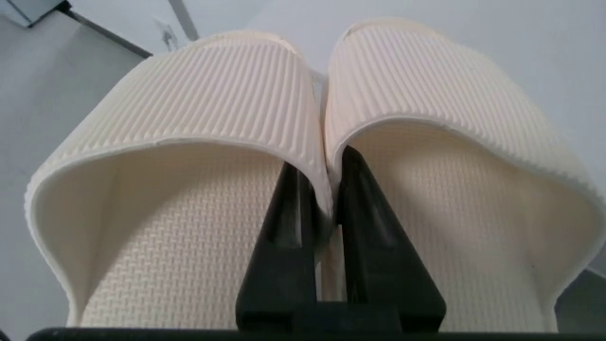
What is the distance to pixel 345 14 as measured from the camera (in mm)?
370

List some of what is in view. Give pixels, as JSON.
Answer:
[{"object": "slippers", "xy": [189, 142]}]
